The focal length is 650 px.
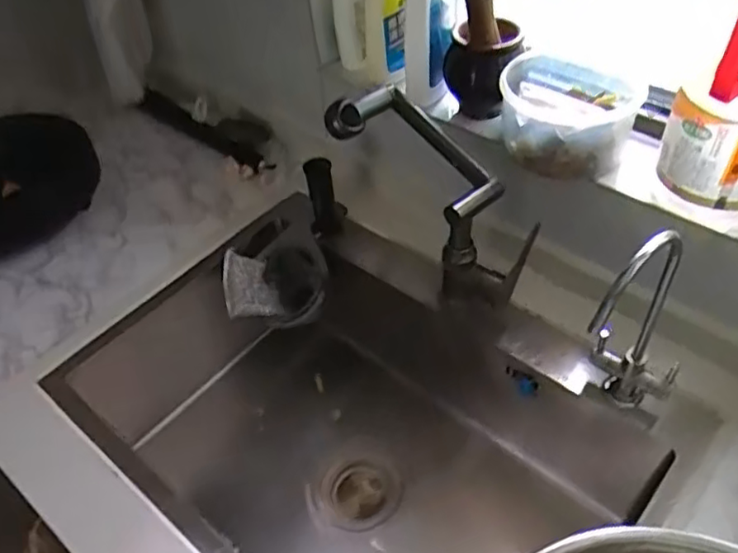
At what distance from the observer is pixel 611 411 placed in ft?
2.338

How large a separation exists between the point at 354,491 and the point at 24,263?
0.557 m

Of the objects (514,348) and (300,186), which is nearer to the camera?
(514,348)

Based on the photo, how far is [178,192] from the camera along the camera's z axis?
0.982 m

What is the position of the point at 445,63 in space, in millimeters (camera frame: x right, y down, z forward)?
(90, -250, 758)

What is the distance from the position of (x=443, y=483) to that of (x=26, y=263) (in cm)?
64.7

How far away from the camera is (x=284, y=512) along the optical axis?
834 millimetres

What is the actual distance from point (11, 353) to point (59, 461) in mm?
185

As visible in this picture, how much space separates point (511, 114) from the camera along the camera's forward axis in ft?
2.217

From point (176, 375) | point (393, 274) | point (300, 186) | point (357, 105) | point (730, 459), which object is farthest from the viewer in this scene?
point (300, 186)

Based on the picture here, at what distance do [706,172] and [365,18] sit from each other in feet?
1.427

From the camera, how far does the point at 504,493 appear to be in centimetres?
79.8

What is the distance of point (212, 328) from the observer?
0.902 meters

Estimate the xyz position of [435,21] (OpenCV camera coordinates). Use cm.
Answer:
(7.5, -28.8, 73.1)

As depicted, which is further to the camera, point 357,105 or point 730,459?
point 357,105

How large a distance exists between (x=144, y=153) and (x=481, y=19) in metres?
0.595

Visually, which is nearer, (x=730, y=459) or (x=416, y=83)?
(x=730, y=459)

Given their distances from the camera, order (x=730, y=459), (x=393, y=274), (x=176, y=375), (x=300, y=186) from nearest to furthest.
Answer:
(x=730, y=459) → (x=393, y=274) → (x=176, y=375) → (x=300, y=186)

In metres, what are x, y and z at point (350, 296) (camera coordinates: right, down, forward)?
(-0.025, 0.028, 0.883)

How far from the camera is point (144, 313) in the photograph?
0.838m

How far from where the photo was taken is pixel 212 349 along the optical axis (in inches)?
36.19

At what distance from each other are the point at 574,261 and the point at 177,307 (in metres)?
0.514

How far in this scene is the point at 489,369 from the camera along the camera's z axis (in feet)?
2.981
